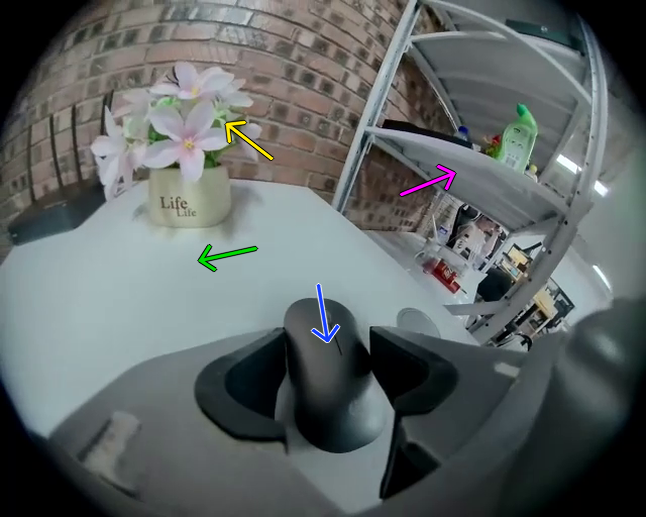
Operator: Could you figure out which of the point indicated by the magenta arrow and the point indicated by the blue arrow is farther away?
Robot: the point indicated by the magenta arrow
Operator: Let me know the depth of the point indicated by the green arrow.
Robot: 134 millimetres
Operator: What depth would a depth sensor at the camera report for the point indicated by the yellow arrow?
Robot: 133 millimetres
